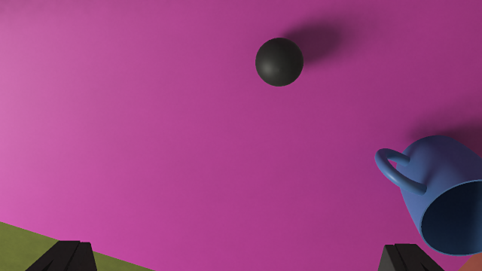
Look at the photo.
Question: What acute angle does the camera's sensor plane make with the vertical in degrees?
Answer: 61 deg

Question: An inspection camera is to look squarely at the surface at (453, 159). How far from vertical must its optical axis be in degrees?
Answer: 88 deg

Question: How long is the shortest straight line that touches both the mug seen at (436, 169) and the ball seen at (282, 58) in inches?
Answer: 3.8 inches

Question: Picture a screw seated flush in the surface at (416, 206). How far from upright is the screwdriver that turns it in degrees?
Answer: 89 deg

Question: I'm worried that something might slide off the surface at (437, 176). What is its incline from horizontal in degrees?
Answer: 89 deg

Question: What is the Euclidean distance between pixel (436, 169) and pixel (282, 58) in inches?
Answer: 6.2 inches

